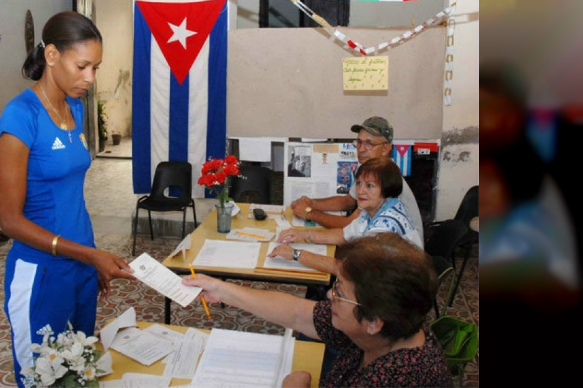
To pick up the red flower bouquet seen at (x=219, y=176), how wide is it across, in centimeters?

15.2 cm.

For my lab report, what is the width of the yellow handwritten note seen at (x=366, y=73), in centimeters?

26.5 cm.

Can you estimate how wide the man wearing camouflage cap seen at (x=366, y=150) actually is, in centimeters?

50.6 cm.

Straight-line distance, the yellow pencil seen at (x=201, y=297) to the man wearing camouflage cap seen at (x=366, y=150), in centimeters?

136.1 cm.

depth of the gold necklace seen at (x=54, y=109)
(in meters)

1.866 m.

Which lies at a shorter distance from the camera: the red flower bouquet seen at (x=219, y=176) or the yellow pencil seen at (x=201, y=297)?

The yellow pencil.

